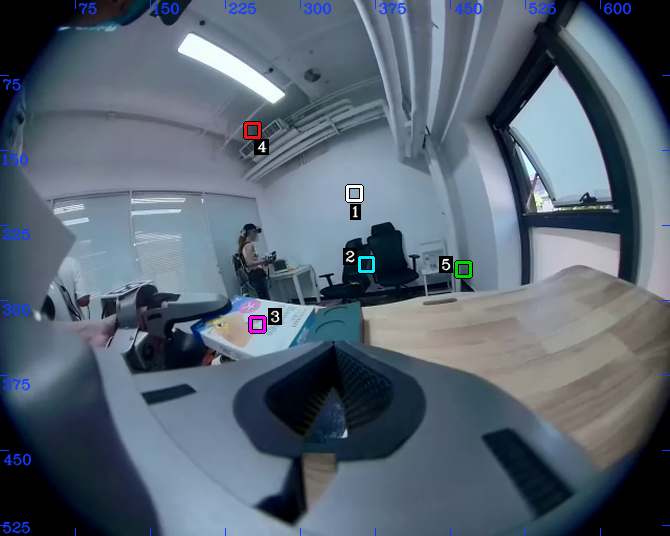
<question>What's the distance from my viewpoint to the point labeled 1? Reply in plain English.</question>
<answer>The point labeled 1 appears at a camera distance of 2.39 m.</answer>
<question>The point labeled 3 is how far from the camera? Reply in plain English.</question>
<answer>Along the camera's viewing axis, the point labeled 3 is 0.15 m out.</answer>
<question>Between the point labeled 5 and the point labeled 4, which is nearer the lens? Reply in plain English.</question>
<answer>In the depth comparison of the point labeled 4 and the point labeled 5, the closer one is the point labeled 5.</answer>
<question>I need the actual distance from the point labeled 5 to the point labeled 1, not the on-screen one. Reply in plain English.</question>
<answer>The distance separating the point labeled 5 and the point labeled 1 is roughly 1.99 m.</answer>
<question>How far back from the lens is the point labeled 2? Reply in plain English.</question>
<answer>The distance between the camera and the point labeled 2 comes out to 2.12 m.</answer>
